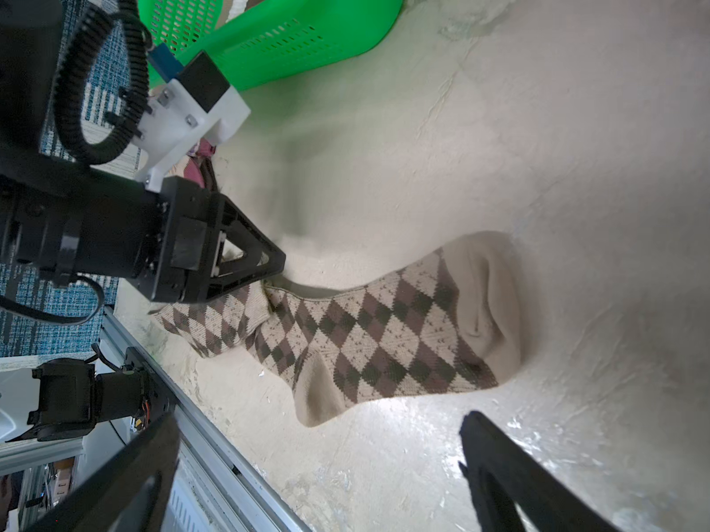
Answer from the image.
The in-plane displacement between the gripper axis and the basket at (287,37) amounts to 3 cm left and 13 cm up.
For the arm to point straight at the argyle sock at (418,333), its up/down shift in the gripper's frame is 4 cm down.
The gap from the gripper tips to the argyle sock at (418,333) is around 12 cm.
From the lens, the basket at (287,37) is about 23 cm away.
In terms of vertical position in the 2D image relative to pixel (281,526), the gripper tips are further up.
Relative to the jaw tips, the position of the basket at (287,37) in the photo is higher.
